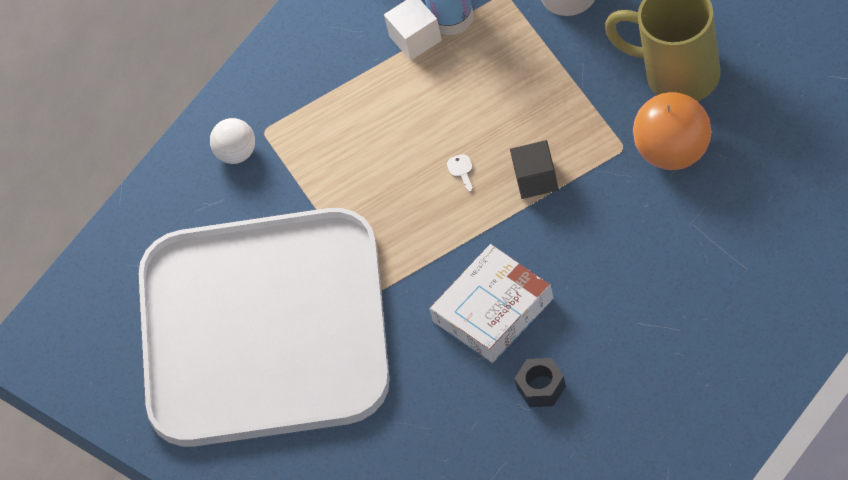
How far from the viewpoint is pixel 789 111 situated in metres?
3.503

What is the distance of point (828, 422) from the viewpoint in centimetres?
297.5

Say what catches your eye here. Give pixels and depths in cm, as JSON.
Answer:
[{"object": "cube", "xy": [412, 28], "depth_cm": 356.5}, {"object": "nut", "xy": [545, 393], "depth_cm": 335.7}]

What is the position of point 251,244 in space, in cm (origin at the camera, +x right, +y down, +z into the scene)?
(-16.1, 0.4, 350.3)

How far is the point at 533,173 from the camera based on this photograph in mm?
3462

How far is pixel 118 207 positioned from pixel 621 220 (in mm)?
478

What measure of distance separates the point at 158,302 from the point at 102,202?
66.6 cm

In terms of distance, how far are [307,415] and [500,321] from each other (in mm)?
194

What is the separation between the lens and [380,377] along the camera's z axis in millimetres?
3408

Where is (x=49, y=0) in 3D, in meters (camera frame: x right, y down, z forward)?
(-0.383, -0.245, 3.849)

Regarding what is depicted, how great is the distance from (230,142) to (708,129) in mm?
448

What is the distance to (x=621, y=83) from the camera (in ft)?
11.631

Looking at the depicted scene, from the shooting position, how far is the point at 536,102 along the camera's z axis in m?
3.546

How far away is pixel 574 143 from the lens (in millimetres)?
3516

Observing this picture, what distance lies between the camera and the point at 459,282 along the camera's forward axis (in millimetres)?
3424
